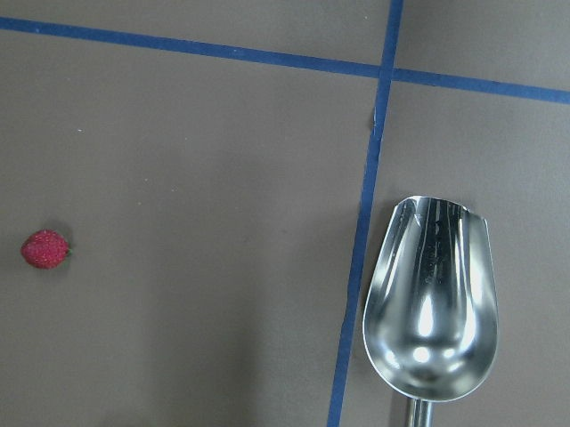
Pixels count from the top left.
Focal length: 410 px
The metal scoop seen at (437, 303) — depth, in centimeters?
31.2
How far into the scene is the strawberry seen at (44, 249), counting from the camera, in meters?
0.319
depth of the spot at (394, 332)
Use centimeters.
31.6
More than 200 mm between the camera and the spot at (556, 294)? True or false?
true
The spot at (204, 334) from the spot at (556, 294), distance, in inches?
11.3
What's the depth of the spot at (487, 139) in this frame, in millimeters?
328
